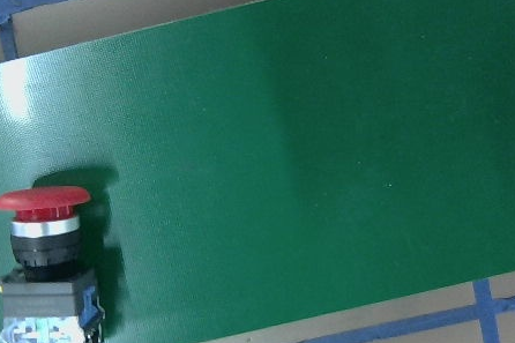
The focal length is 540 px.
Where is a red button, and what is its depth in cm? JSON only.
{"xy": [37, 203], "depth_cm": 23.4}
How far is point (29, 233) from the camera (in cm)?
23.5
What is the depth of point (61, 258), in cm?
24.3
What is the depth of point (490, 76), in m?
0.245
